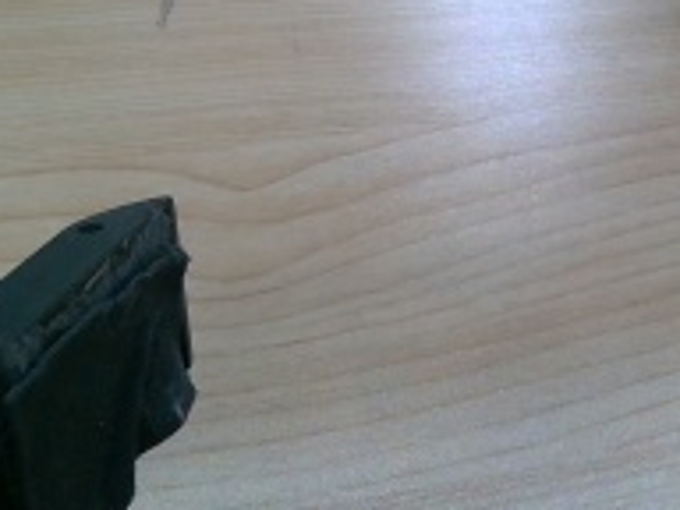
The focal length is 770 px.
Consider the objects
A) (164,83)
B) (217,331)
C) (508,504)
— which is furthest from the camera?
(164,83)

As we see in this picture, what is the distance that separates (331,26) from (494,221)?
0.272ft

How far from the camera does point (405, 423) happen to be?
0.429 feet

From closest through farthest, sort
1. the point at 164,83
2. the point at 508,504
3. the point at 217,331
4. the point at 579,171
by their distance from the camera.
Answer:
the point at 508,504 → the point at 217,331 → the point at 579,171 → the point at 164,83

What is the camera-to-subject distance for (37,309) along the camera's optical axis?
72 mm

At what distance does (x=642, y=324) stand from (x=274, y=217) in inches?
3.05

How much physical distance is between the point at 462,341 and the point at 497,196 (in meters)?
0.039

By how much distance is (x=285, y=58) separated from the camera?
7.92 inches

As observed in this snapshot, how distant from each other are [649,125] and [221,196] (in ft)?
0.331

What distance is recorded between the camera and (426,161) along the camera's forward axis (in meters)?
0.173

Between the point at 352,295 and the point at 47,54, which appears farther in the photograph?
the point at 47,54

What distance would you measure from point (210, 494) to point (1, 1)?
164 mm

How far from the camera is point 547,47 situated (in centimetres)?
19.8

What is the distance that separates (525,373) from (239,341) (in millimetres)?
52

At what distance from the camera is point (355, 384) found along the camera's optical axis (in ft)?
0.448

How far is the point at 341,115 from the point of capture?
0.185m

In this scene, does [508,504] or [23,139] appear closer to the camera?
[508,504]

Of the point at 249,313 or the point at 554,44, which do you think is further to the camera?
the point at 554,44

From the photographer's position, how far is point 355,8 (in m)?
0.215

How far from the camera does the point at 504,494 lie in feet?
0.397

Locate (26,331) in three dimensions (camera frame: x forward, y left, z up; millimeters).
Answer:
(69, 26, -6)

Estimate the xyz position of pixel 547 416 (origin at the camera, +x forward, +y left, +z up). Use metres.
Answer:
(0.129, -0.036, -0.028)

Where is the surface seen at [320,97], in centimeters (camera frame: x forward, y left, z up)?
(18.9, 0.4, 3.9)
